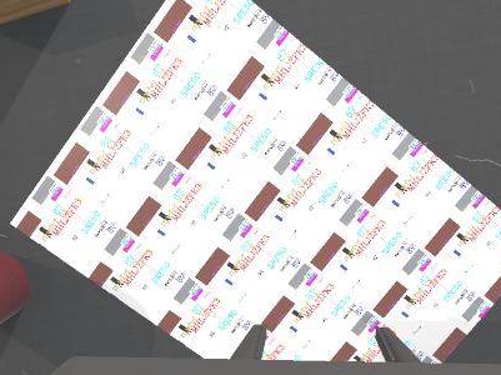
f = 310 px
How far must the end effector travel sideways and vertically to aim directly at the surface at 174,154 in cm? 9.2 centimetres left and 8.2 centimetres up, then it's aligned.
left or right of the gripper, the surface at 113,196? Left!
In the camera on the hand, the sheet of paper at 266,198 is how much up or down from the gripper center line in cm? Nudge it 5.3 centimetres up.
